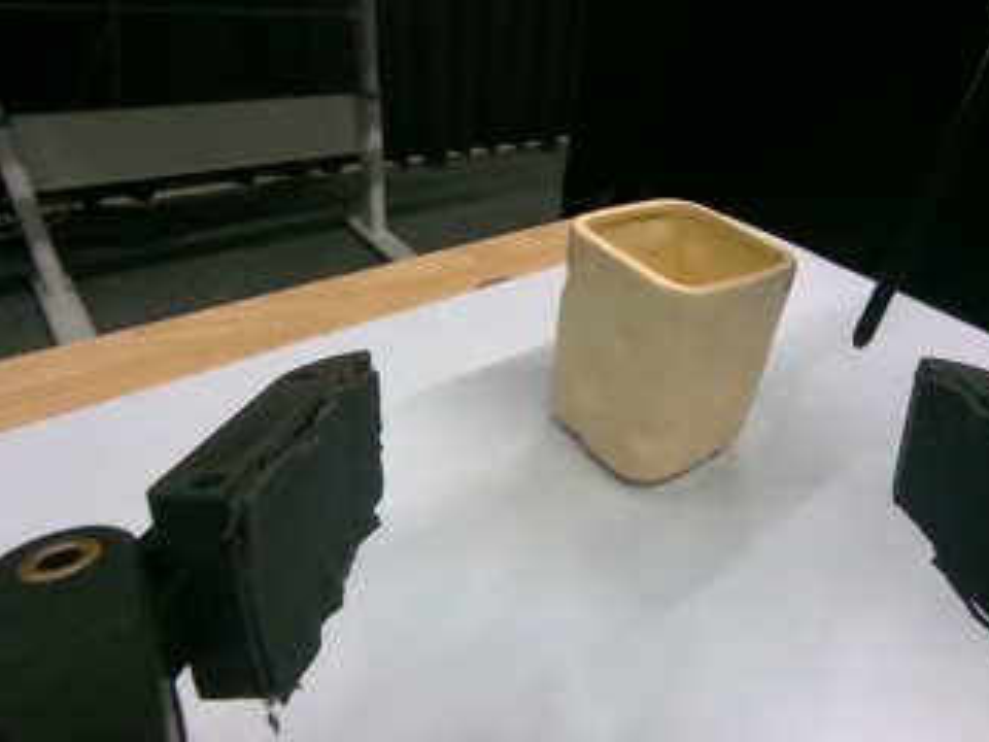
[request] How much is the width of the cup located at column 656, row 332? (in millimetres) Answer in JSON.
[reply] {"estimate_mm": 97}
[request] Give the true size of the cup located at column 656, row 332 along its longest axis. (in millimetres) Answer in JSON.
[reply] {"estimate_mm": 137}
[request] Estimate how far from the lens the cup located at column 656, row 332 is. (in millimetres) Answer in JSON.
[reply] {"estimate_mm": 272}
